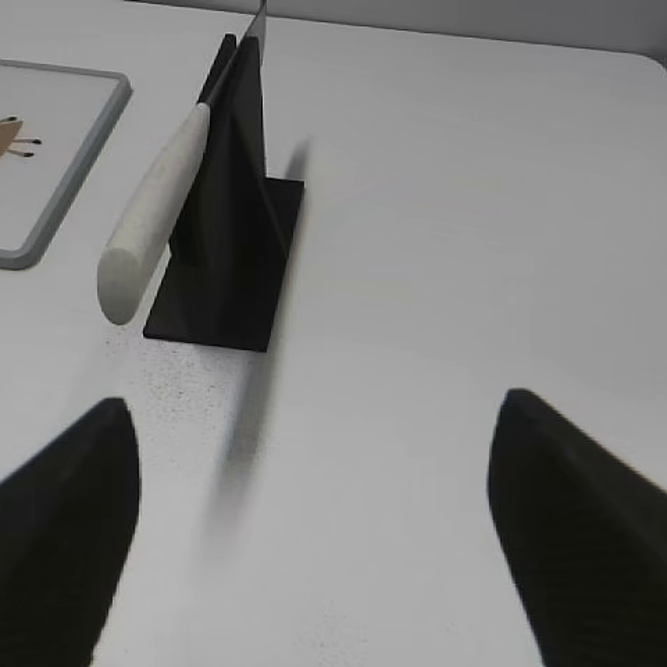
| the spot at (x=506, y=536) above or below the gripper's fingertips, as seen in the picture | below |
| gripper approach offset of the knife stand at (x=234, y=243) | 296 millimetres |
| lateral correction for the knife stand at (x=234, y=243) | left |
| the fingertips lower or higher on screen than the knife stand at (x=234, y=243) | lower |
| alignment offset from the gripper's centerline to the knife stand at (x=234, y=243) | left by 47 millimetres and down by 63 millimetres |
